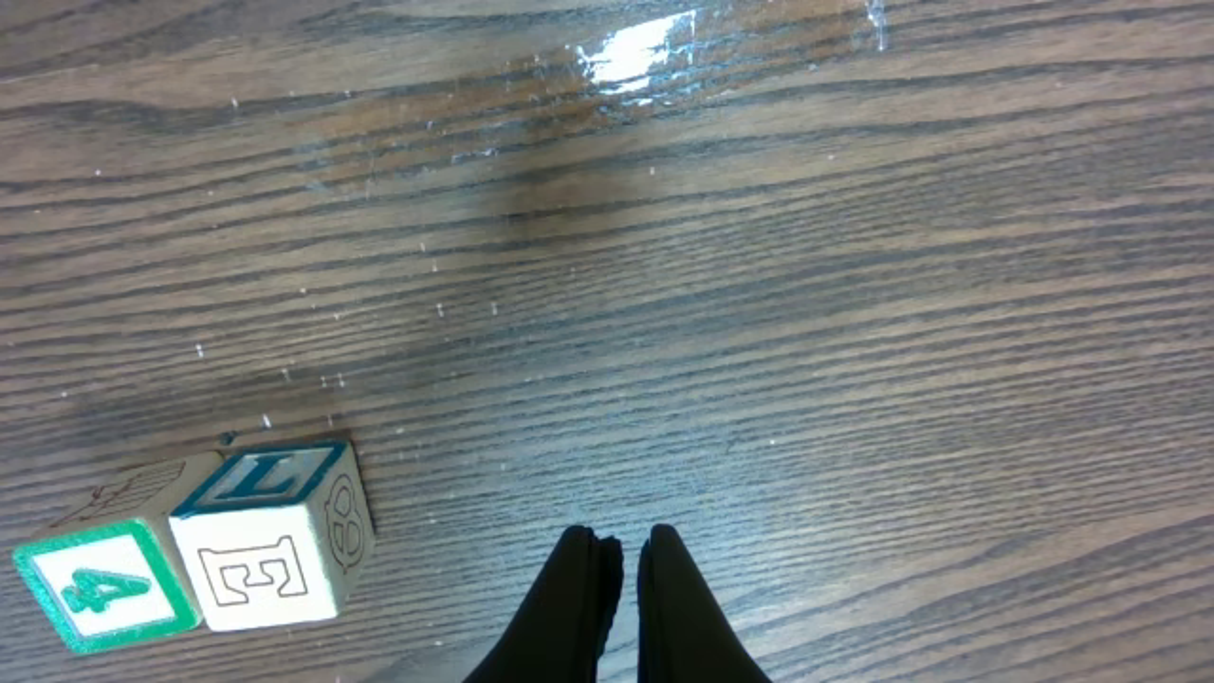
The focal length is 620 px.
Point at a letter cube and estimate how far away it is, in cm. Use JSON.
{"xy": [272, 524], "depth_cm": 13.0}
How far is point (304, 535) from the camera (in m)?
0.131
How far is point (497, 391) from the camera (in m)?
0.155
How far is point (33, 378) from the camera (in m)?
0.148
